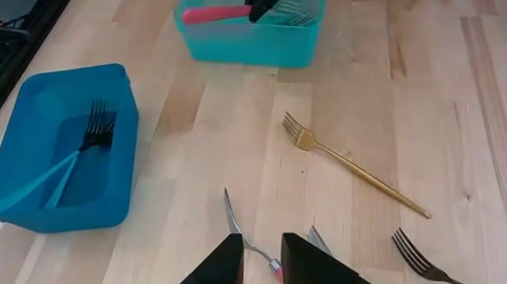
Query: Which side of the teal-handled fork at <420, 265>, right or left in the camera view, faces away from the gold fork at <303, 137>?
Result: Right.
Query: If the gripper were directly over the gold fork at <303, 137> but should be over the teal-handled fork at <420, 265>, which way should it shift to correct the error, left or right?
Result: Right.
